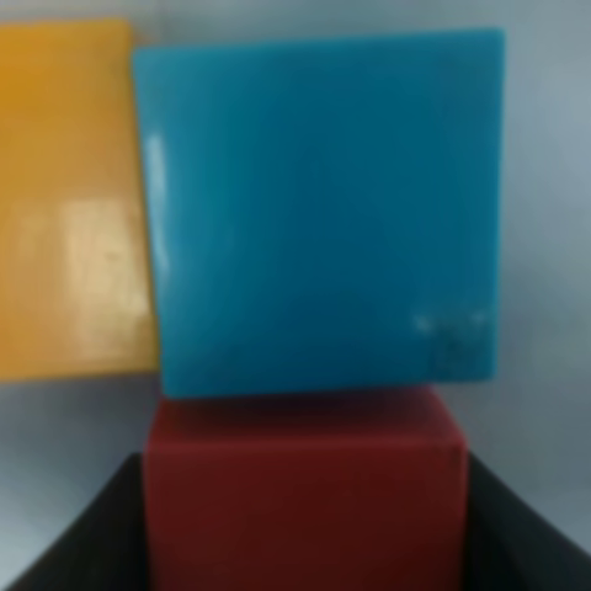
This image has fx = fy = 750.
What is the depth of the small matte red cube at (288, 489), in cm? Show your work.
Actual size: about 4.4 cm
Endpoints: (144, 489), (466, 489)
Size in pixels = 466 - 144 = 322 px
Depth = focal length * actual size / size in pixels = 750 * 4.4 / 322 = 10.2 cm
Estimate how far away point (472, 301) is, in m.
0.10
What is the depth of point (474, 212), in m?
0.09
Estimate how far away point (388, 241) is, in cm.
9.3
